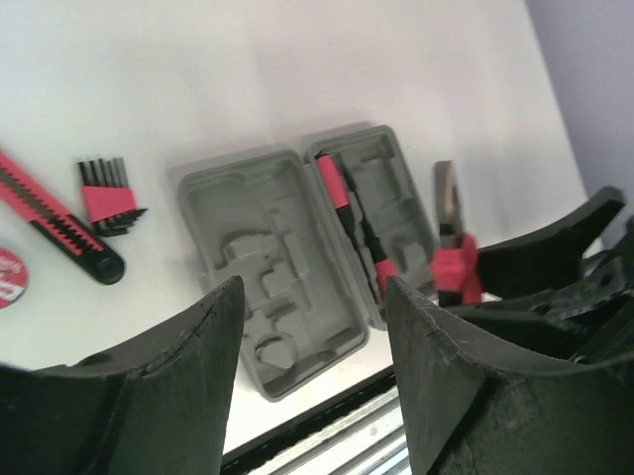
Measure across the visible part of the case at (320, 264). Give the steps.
Physical span ≈ 20.0 cm
Edge pixels: (277, 152), (354, 350)
Span in pixels = √((354 − 277)² + (350 − 152)²) = 212 px
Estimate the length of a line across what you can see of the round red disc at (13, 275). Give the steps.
Physical span ≈ 3.2 cm
Edge pixels: (13, 254), (13, 302)
Span in pixels = 302 − 254 = 48 px
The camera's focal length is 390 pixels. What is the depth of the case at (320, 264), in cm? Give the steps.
Depth = focal length × physical span ÷ span in pixels = 390 × 20.0 ÷ 212 = 36.8 cm
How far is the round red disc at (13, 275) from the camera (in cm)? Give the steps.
Depth = focal length × physical span ÷ span in pixels = 390 × 3.2 ÷ 48 = 26.0 cm
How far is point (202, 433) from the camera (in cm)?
9.6
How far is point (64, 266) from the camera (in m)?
0.28
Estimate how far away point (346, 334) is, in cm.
37.7
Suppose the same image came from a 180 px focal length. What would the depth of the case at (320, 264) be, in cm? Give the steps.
Depth = focal length × physical span ÷ span in pixels = 180 × 20.0 ÷ 212 = 17.0 cm
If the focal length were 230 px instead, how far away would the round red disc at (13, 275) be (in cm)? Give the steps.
Depth = focal length × physical span ÷ span in pixels = 230 × 3.2 ÷ 48 = 15.3 cm
